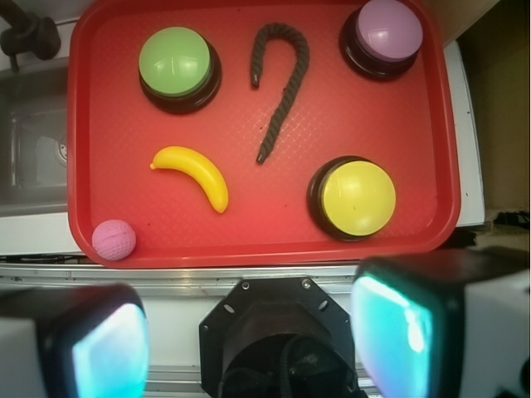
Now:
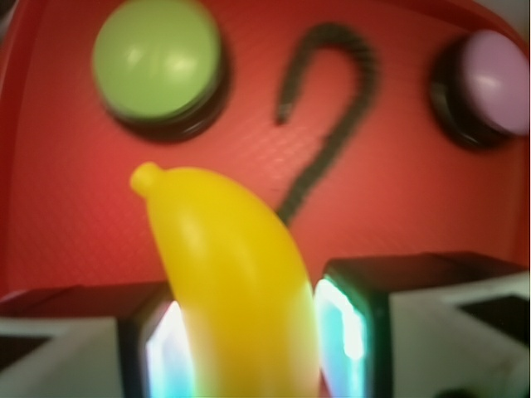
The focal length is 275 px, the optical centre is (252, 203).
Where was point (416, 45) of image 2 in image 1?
[329, 24]
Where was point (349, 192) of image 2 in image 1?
[307, 122]
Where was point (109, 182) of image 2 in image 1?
[155, 147]
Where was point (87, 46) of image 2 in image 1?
[124, 68]
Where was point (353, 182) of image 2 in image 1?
[308, 115]
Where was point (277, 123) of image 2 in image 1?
[252, 88]
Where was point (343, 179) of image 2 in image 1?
[300, 115]
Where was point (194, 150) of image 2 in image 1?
[205, 116]
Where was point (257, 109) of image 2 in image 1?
[238, 83]
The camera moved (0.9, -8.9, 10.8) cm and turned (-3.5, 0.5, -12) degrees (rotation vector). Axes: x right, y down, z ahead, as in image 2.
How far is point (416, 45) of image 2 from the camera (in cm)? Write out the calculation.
Match in image 1: (329, 24)
Lens distortion: too large to triangulate
Depth by eye ≈ 19.7 cm
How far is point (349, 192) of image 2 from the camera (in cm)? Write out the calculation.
Match in image 1: (307, 122)
Lens distortion: small
Corrected for the turn = (307, 122) rotated by (3.5, -0.5, 12) degrees = (323, 117)
Parallax in y = 117 - 192 = -75 px
Pixels from centre = 117 - 203 = -86 px
Depth = (focal length × move down - pixels from centre × move ahead) / parallax = (275 × (-8.9) - (-86) × 10.8) / (-75) = (-2447.5 - (-928.8)) / (-75) = -1518.7 / (-75) = 20.2 cm
